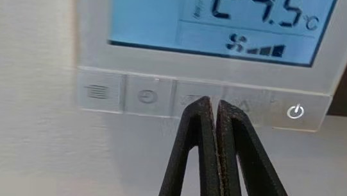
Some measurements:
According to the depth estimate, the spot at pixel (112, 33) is 12.1 centimeters from the camera.
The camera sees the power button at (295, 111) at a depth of 13.7 centimeters.
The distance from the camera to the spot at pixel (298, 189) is 17.6 centimeters.
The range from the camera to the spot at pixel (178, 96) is 13.4 centimeters.
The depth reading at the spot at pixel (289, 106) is 13.6 centimeters.
